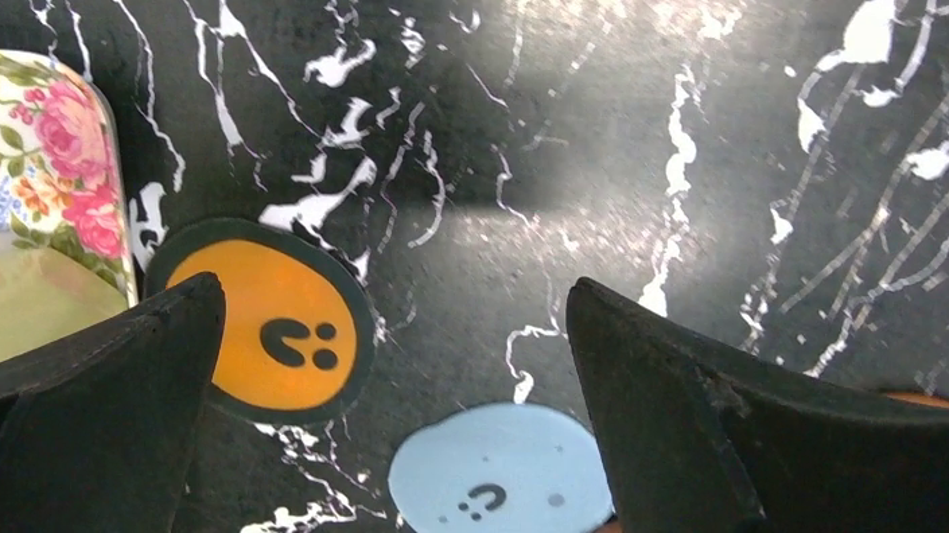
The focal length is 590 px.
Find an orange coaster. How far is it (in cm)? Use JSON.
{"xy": [296, 351], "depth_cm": 21.7}
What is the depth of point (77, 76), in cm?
16.9
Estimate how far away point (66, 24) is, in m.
0.18
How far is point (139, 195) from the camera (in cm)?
20.1
